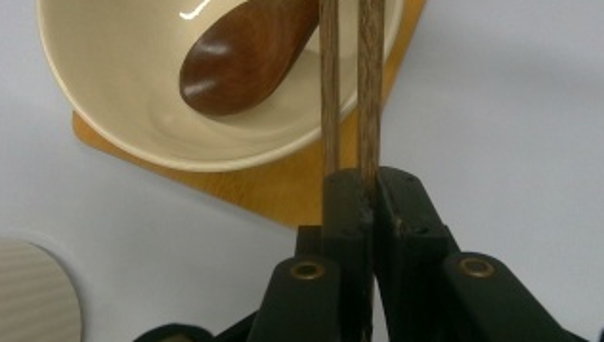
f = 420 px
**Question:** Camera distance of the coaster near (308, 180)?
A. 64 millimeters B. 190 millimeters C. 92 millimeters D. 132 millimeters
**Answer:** B

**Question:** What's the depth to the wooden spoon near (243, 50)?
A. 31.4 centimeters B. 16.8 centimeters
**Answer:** B

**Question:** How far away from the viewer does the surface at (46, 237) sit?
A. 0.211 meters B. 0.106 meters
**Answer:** A

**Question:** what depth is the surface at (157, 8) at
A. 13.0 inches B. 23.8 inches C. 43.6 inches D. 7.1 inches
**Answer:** D

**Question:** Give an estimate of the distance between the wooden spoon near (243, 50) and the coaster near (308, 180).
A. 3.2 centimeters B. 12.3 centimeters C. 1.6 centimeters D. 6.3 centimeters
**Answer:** D

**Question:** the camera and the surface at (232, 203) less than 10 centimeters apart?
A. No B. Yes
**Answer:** A

